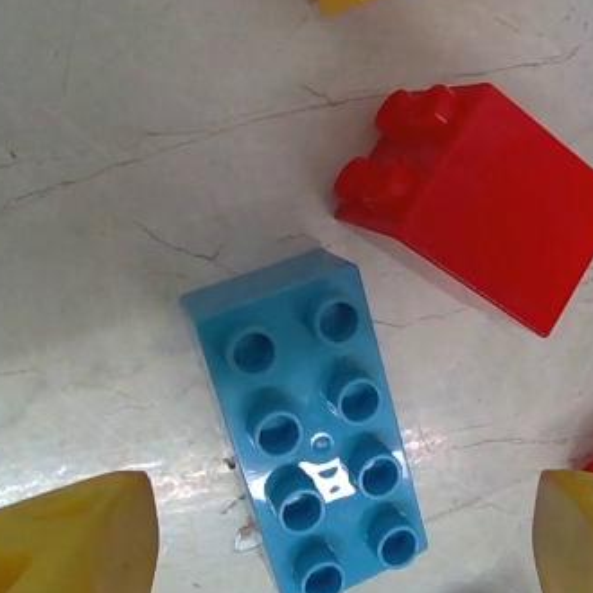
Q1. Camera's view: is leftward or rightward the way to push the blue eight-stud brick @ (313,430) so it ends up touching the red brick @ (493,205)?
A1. Rightward

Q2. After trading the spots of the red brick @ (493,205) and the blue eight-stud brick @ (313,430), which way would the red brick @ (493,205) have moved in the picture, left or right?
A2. Left

